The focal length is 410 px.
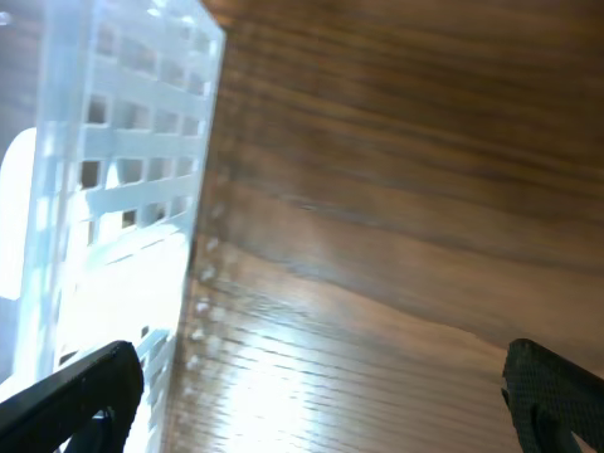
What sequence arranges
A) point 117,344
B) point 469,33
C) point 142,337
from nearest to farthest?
point 117,344 < point 469,33 < point 142,337

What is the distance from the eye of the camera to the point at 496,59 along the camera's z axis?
0.141 metres

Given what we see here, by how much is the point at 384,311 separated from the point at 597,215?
85 millimetres

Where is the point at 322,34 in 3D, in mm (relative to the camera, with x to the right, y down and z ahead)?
(8, -71, 149)

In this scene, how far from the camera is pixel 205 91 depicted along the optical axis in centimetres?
15.6

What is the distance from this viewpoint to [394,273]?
0.159 m

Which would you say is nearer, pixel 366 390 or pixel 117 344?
pixel 117 344

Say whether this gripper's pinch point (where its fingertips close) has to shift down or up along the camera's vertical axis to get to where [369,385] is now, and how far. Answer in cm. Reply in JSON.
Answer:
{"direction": "down", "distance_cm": 3.1}

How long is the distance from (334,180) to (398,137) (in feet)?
0.094

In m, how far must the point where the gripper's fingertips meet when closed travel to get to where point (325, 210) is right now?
0.076

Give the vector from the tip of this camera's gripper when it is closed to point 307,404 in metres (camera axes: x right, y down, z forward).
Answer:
(0.000, 0.041, 0.079)

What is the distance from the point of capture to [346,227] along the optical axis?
0.159 meters

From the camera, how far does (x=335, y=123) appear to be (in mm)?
153

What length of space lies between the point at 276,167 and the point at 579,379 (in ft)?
0.387

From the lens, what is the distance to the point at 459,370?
0.161 meters

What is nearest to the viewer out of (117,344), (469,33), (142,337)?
(117,344)

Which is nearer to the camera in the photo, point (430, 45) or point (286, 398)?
point (430, 45)

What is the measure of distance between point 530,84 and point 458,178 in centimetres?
4.0

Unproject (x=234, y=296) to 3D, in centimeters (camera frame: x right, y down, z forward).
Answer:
(-2.8, 2.9, 17.0)

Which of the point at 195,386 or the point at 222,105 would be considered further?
the point at 195,386

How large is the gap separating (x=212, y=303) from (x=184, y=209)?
0.042 meters

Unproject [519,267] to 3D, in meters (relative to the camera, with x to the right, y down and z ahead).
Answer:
(0.082, 0.015, 0.151)

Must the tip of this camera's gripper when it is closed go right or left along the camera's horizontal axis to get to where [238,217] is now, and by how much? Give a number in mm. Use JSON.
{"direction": "left", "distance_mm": 28}

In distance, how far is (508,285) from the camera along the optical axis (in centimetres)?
15.3

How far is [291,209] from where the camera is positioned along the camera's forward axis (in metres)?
0.161

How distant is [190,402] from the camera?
181mm

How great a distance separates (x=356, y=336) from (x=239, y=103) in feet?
0.338
